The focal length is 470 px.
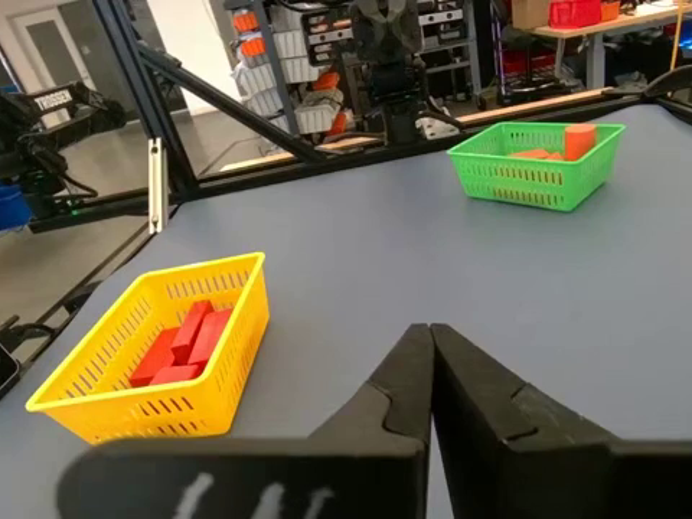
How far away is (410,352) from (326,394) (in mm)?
226

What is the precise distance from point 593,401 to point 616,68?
305.4 cm

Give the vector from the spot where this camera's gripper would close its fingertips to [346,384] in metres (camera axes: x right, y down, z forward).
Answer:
(-0.018, 0.062, 0.195)

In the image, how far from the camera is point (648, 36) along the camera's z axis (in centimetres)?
257.0

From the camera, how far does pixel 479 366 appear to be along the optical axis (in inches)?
3.09

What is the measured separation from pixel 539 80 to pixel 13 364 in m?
3.706

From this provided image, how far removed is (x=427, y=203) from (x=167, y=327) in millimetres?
298

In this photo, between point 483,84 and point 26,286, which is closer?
point 26,286

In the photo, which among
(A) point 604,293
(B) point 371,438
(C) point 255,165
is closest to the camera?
(B) point 371,438

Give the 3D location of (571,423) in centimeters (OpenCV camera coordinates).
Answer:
(3.0, 2.1, 5.8)

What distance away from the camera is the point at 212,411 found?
27.7 cm

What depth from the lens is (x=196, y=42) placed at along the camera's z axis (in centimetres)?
385.2

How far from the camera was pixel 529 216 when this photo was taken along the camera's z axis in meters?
0.439

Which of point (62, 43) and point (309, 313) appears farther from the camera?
point (62, 43)

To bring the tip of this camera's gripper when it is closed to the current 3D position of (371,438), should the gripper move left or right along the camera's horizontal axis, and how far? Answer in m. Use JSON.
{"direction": "left", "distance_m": 0.016}

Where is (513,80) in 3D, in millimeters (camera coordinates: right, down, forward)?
(1291, -1379, 3463)

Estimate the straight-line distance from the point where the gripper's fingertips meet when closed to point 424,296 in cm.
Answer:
26.3

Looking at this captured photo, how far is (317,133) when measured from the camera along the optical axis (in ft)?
9.701

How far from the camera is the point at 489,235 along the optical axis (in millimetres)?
428

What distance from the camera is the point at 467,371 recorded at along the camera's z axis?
7.7 centimetres

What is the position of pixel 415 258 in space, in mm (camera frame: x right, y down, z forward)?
(65, -1, 423)

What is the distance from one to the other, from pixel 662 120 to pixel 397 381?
0.685m

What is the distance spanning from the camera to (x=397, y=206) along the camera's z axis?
53.8 cm

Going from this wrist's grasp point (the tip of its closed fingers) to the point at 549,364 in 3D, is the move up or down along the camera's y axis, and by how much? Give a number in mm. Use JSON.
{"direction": "down", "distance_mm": 45}

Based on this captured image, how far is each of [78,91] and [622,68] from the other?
9.402ft

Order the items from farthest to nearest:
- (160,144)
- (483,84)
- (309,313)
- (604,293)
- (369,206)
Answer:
(483,84)
(160,144)
(369,206)
(309,313)
(604,293)

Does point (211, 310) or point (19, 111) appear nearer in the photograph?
point (211, 310)
